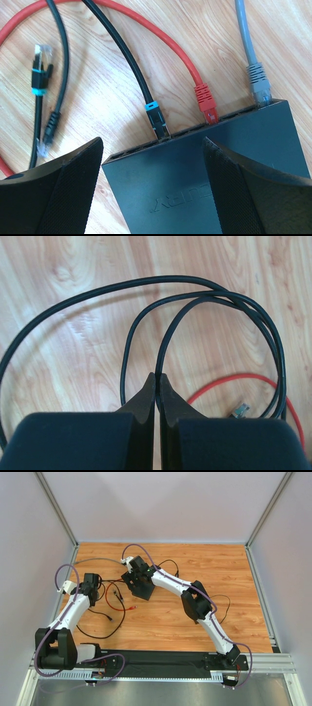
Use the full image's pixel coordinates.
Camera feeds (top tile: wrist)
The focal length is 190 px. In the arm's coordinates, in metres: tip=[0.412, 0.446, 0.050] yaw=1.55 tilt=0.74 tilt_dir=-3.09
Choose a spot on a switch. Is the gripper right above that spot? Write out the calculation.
Switch: at (190, 163)
Spot straight below the gripper: (153, 138)
Gap right in the picture ≈ 0.030 m
Gap up in the picture ≈ -0.019 m
Picture right, in the arm's axes = (cos(yaw), sin(yaw)) = (cos(1.55), sin(1.55)) = (0.021, 1.000)
Picture up, in the arm's axes = (-sin(yaw), cos(yaw)) = (-1.000, 0.021)
Move = gap right × picture right + gap up × picture up = 0.030 × (0.021, 1.000) + (-0.019) × (-1.000, 0.021) = (0.020, 0.030) m
Goal = tip + move = (0.412, 0.446) + (0.020, 0.030) = (0.432, 0.476) m
Length of the move = √(0.020² + 0.030²) = 0.036 m
Lined up (within 0.02 m)? 0.036 ≥ 0.02, so no
